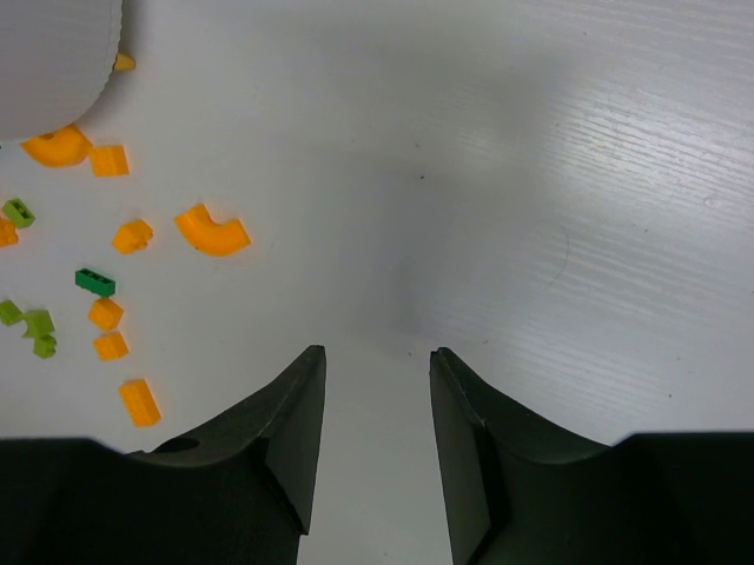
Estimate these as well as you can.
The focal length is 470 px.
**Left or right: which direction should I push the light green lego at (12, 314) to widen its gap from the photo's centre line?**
left

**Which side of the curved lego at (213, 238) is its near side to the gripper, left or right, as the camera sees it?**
right

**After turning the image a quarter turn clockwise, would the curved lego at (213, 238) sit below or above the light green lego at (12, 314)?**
below

